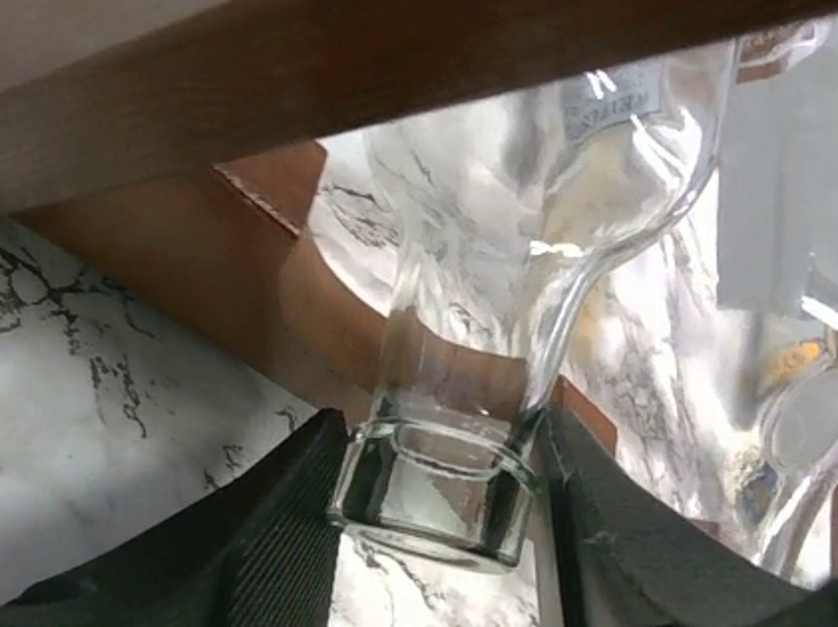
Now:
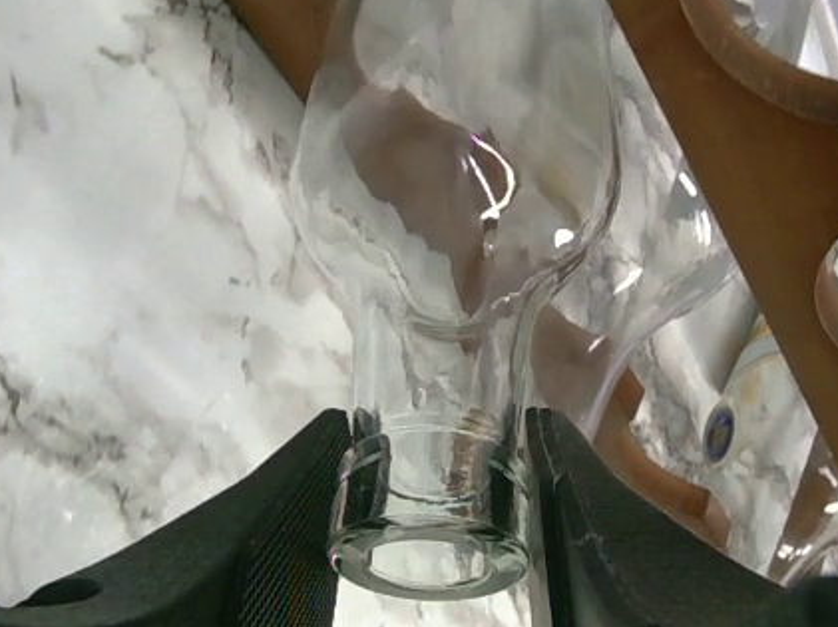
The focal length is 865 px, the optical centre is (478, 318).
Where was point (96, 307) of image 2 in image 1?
out of view
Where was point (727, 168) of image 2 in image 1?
out of view
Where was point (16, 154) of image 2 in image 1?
out of view
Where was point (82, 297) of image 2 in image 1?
out of view
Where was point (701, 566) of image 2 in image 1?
on the gripper
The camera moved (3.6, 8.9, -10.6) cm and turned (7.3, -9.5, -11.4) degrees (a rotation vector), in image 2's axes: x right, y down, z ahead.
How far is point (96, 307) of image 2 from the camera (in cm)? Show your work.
In image 1: out of view, so can't triangulate
Estimated depth ≈ 21.7 cm
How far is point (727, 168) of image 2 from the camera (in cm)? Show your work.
In image 1: out of view, so can't triangulate
Estimated depth ≈ 19.9 cm
